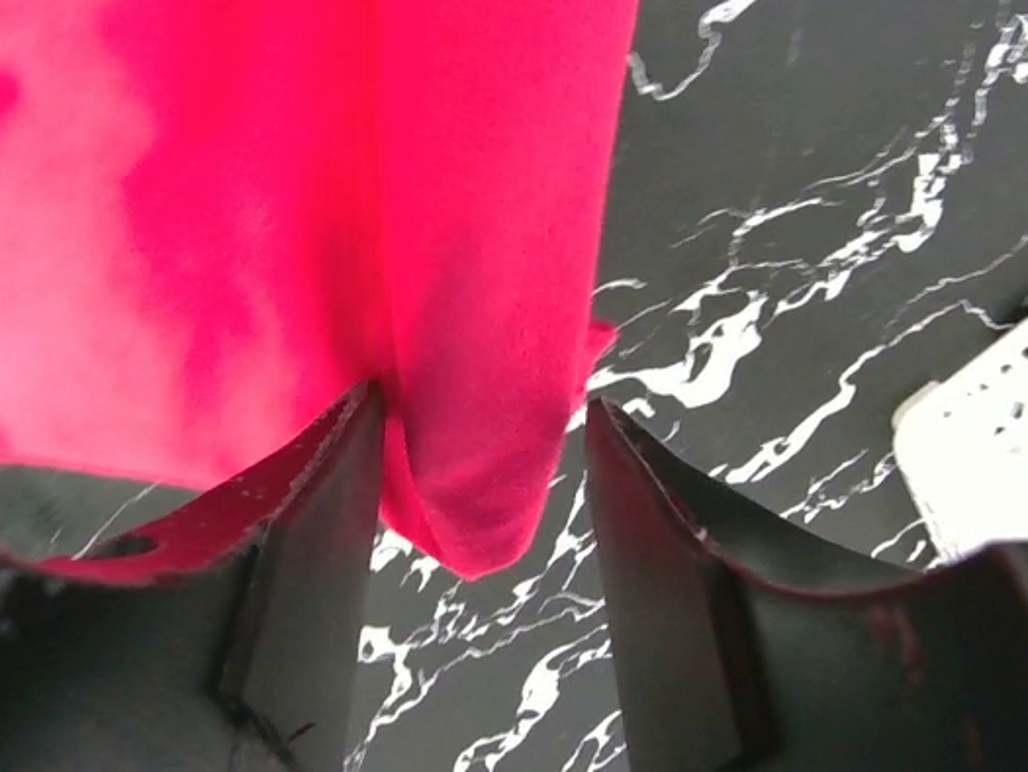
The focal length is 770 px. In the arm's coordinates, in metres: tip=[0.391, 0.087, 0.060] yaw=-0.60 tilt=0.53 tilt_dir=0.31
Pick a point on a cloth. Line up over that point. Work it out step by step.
Cloth: pixel (235, 116)
Spot straight below the gripper: (479, 408)
Error right in the image ≈ -0.036 m
Error up in the image ≈ 0.053 m
Image right, in the arm's axes = (cos(yaw), sin(yaw)) = (cos(-0.60), sin(-0.60)) = (0.825, -0.565)
Image up, in the arm's axes = (-sin(yaw), cos(yaw)) = (0.565, 0.825)
Move = error right * image right + error up * image up = -0.036 * (0.825, -0.565) + 0.053 * (0.565, 0.825) = (0.000, 0.064) m
Target = tip + move = (0.391, 0.087) + (0.000, 0.064) = (0.391, 0.151) m
Length of the move = sqrt(0.000^2 + 0.064^2) = 0.064 m
Lined up already (within 0.02 m)? 0.064 >= 0.02, so no
